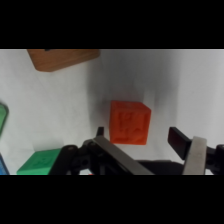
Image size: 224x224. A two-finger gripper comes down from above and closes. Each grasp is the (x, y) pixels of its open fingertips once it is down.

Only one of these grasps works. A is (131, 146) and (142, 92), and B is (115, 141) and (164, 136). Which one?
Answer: A

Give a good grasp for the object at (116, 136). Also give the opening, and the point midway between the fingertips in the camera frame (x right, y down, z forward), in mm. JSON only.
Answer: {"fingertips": [[99, 112], [155, 124]], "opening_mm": 90, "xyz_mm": [24, 8, 187]}

